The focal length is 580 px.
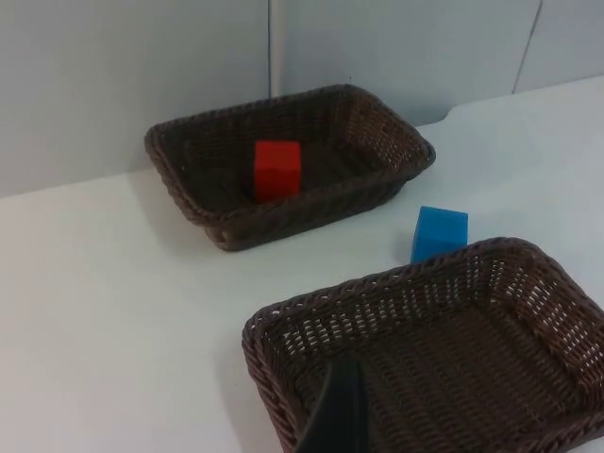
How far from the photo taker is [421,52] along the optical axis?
0.770 meters

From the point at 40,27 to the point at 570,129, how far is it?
686 mm

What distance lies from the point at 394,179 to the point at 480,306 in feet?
0.527

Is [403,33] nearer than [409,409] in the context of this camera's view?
No

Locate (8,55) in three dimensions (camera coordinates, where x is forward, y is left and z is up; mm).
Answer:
(560, 285, 175)

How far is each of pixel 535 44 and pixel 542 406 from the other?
57.5cm

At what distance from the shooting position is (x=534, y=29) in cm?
83.0

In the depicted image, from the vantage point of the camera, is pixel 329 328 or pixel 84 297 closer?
pixel 329 328

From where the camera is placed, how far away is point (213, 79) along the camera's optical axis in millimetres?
669

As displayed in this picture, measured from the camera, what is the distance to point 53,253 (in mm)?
599

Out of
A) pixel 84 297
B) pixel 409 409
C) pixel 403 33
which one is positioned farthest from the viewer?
pixel 403 33

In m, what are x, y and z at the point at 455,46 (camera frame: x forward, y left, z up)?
(0.788, -0.202, 0.258)

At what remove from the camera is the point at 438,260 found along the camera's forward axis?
0.527 m

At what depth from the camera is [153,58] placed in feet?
2.041

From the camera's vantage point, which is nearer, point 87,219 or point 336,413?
point 336,413

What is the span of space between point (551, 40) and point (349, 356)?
61.7cm

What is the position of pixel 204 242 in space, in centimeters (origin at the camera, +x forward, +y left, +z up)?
(62.2, 10.9, -0.5)

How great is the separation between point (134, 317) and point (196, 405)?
0.114 meters

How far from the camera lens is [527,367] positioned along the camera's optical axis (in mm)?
506

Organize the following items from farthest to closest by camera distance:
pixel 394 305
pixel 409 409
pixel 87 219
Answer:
pixel 87 219 > pixel 394 305 > pixel 409 409

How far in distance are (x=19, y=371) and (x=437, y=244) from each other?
1.297ft

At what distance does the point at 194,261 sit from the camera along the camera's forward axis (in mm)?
600

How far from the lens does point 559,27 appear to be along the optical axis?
84.6 cm
